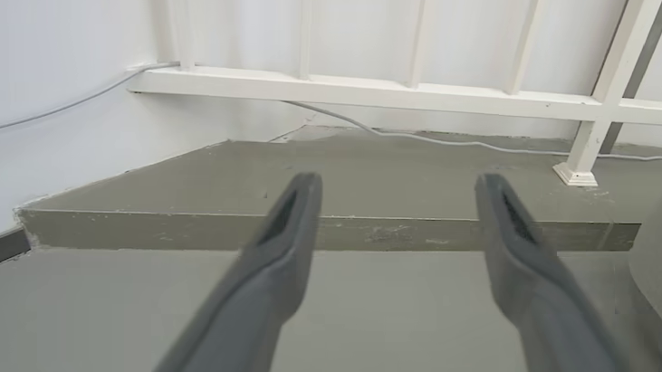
Given point [100, 361] and point [276, 114], the farther one from the lens is point [276, 114].
Given point [392, 313] and point [316, 129], the farther one from the lens is point [316, 129].
Measured from the camera, point [510, 6] is 36.1 in away.
Of point [221, 8] and point [592, 57], the camera is farther from point [592, 57].
In the real scene, point [592, 57] and point [276, 114] are separated by 29.8 in, point to point.
